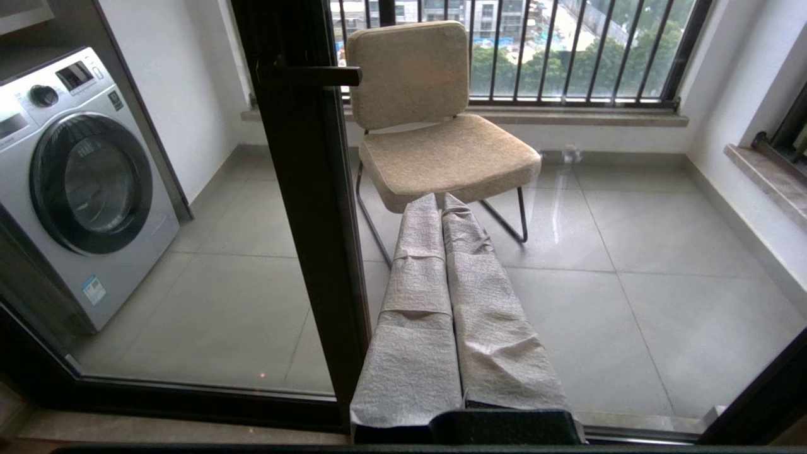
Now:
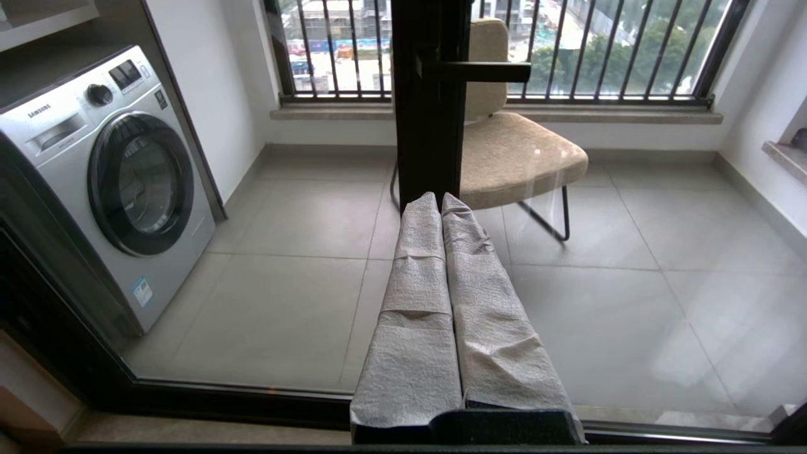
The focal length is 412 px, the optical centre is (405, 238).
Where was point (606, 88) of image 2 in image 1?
[573, 90]
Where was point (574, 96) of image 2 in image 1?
[541, 98]
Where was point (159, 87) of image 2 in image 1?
[113, 88]
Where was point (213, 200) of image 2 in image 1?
[177, 200]
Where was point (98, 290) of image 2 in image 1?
[44, 288]
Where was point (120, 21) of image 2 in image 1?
[74, 23]
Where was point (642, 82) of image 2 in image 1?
[608, 85]
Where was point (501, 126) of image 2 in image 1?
[460, 128]
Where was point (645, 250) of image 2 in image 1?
[603, 252]
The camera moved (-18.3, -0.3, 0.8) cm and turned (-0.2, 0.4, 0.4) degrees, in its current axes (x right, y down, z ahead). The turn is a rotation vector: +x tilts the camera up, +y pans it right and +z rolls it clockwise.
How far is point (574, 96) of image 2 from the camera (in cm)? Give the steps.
Match in image 1: (541, 98)
Lens distortion: small
Corrected for the turn = (541, 98) rotated by (0.2, -0.4, -0.4) degrees = (537, 96)
Disparity in x = 537 − 574 = -37 px
Pixels from centre = 537 − 405 = 132 px
Depth = (focal length × move right − pixels from centre × move ahead) ÷ disparity = (412 × (-18.3) − 132 × 0.8) ÷ (-37) = (-7539.6 − 105.6) ÷ (-37) = -7645.2 ÷ (-37) = 206.6 cm
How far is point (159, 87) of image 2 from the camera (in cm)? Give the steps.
Match in image 1: (113, 88)
Lens distortion: small
Corrected for the turn = (113, 88) rotated by (0.2, -0.4, -0.4) degrees = (107, 88)
Disparity in x = 107 − 159 = -52 px
Pixels from centre = 107 − 405 = -298 px
Depth = (focal length × move right − pixels from centre × move ahead) ÷ disparity = (412 × (-18.3) − (-298) × 0.8) ÷ (-52) = (-7539.6 − (-238.4)) ÷ (-52) = -7301.2 ÷ (-52) = 140.4 cm
